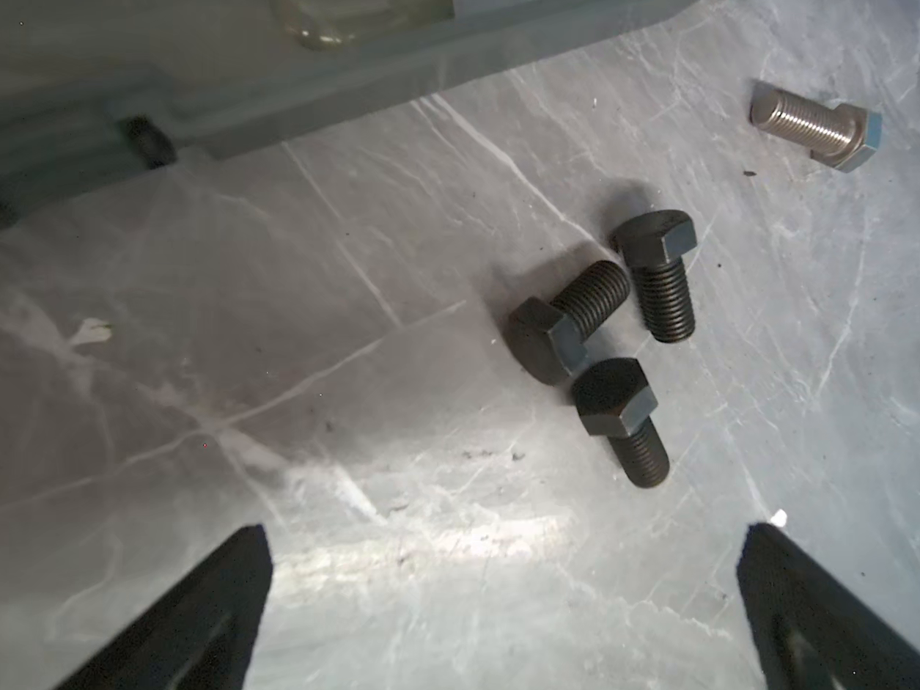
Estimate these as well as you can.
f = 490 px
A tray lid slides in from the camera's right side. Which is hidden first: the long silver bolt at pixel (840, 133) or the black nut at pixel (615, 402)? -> the long silver bolt
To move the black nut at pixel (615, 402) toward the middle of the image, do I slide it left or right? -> left
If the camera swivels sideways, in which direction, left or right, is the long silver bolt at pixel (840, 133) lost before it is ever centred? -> left
